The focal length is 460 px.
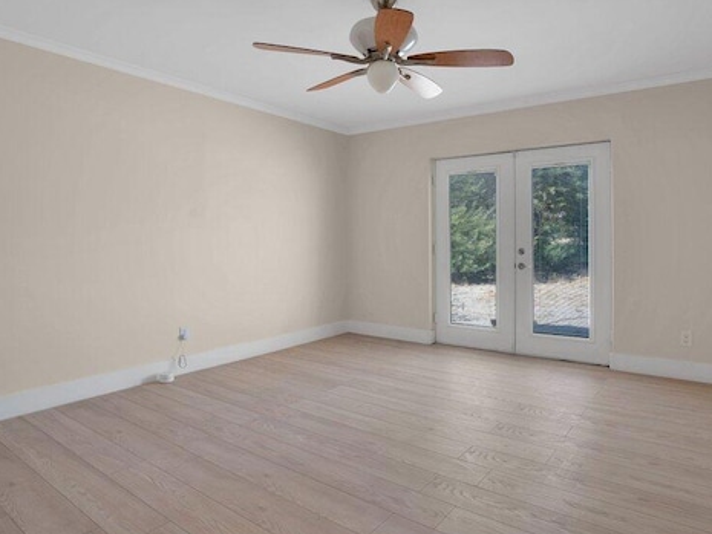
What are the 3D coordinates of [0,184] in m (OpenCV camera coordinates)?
(-2.30, -0.55, 3.17)

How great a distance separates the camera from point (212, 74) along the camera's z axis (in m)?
3.90

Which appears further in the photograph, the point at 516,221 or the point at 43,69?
the point at 516,221

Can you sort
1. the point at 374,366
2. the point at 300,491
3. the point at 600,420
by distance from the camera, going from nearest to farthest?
the point at 300,491, the point at 600,420, the point at 374,366

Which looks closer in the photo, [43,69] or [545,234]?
[43,69]

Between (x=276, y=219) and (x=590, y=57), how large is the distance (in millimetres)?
3278

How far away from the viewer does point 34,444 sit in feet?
9.33

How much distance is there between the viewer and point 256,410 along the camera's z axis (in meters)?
3.30

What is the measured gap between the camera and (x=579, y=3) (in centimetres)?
255

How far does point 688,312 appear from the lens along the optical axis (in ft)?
12.1

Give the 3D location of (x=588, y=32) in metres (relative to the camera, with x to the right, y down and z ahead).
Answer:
(1.54, -1.55, 2.91)

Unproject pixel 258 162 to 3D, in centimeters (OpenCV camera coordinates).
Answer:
(-99, -107, 478)

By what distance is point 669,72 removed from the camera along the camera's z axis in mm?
3575

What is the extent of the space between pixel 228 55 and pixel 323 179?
2.20 meters

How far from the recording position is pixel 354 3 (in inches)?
103

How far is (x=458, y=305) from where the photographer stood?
5080 mm

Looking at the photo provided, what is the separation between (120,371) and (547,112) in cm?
436

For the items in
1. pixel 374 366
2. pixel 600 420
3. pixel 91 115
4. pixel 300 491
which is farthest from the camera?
pixel 374 366

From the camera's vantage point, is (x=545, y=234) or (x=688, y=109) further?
(x=545, y=234)

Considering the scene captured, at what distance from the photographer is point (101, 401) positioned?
140 inches

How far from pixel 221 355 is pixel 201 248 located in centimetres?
102

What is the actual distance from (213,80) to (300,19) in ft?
5.02

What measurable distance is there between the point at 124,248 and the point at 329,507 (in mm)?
2694
